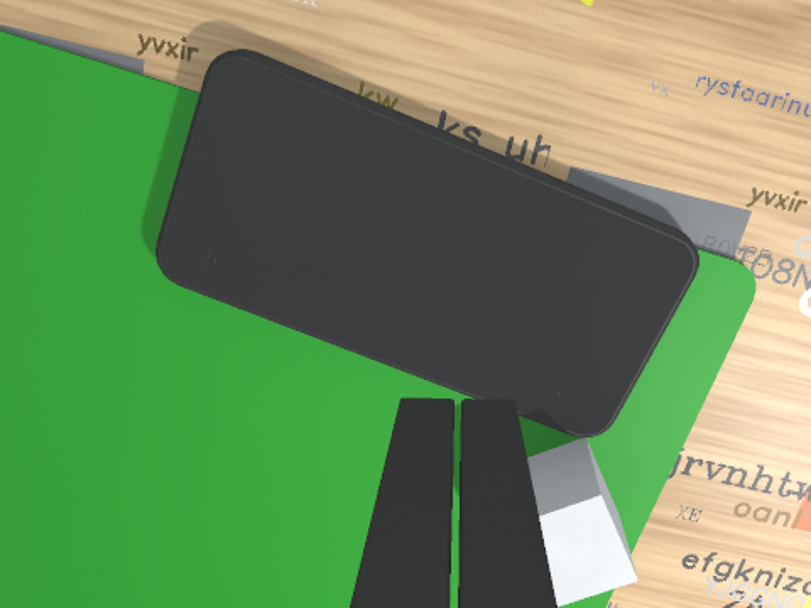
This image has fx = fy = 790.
**Say the move that gets the fingers lined up with the cube. Reply in plain English.**
3.4 cm to the right and 8.1 cm down should do it.

**As seen by the hand camera, should the hand move up or down to line up on pixel 754,537? Reply in plain English.**
It's down.

**Say whether the phone is less than 20 cm from the pincer tips.**
yes

